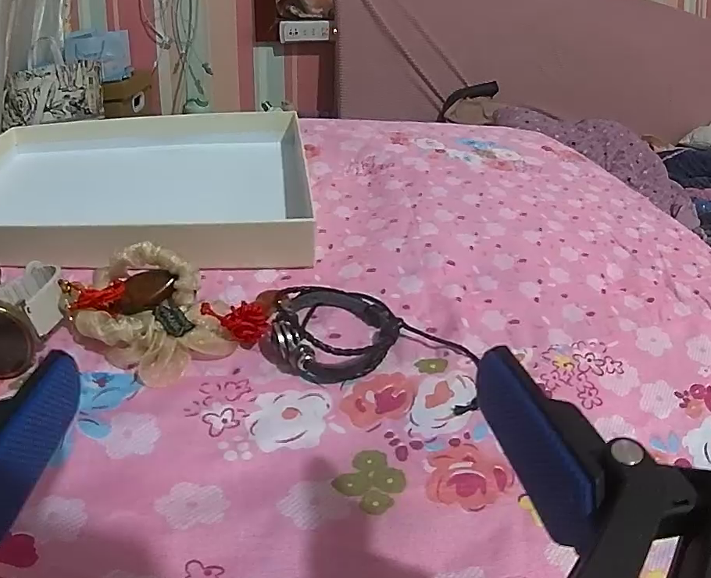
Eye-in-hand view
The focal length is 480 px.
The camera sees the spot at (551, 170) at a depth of 46.3 centimetres.
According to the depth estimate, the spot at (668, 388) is 22.1 centimetres from the camera.
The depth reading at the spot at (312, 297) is 26.8 centimetres.
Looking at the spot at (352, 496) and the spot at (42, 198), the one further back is the spot at (42, 198).
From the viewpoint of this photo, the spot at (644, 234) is 36.0 centimetres away.
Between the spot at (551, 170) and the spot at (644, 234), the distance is 13.7 centimetres.
